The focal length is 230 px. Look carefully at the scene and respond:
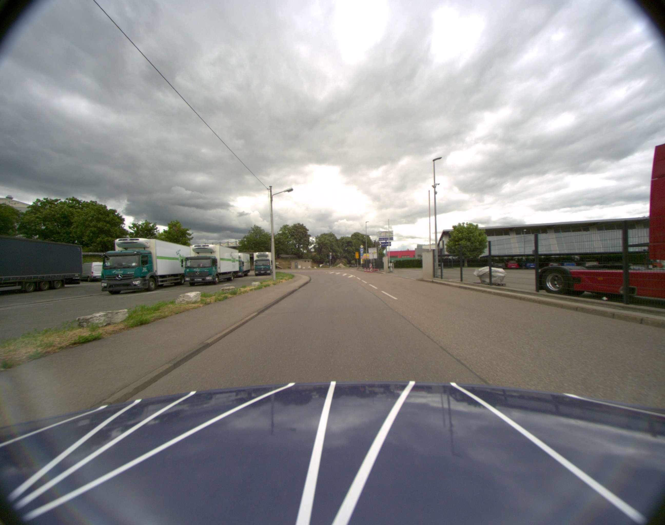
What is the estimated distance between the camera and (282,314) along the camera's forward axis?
8.19 meters

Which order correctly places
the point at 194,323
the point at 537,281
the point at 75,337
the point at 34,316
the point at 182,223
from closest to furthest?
the point at 75,337 → the point at 194,323 → the point at 537,281 → the point at 34,316 → the point at 182,223

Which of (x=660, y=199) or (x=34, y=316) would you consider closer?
(x=660, y=199)

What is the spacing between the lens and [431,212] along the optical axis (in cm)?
1862

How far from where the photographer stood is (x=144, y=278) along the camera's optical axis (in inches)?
656

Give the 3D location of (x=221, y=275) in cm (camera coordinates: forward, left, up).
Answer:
(2292, 1101, -107)

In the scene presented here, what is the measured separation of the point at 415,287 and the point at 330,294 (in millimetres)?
5316

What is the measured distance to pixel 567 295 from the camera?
7600mm

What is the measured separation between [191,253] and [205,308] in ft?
52.9

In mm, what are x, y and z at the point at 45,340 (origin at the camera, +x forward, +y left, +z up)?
(4927, 6075, -1594)

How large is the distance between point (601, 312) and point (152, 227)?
234ft

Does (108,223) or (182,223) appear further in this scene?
(182,223)

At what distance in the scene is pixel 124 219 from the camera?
142ft

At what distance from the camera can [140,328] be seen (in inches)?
227

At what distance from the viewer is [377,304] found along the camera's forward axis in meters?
9.28

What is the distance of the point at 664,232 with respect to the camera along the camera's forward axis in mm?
5330

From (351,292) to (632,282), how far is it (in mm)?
9775

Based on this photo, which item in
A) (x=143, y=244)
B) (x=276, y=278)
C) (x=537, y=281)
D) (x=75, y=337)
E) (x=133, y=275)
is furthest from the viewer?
(x=276, y=278)

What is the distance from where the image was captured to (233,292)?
1131cm

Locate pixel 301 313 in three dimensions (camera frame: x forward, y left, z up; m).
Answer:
(8.41, 1.15, -1.72)

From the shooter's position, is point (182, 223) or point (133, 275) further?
point (182, 223)

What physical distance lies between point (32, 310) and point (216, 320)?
10.6 m

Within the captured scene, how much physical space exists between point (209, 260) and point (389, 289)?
16.8 metres
